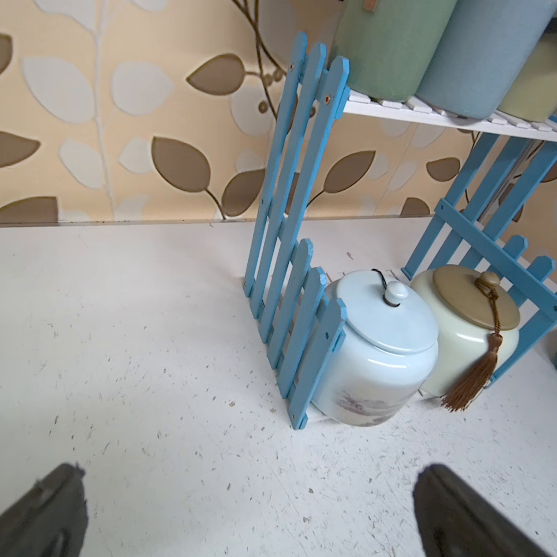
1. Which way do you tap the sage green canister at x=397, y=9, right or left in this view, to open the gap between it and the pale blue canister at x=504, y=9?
Left.
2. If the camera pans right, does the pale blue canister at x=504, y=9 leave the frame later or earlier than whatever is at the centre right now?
Later.
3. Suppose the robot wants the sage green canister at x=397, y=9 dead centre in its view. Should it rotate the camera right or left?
Right.
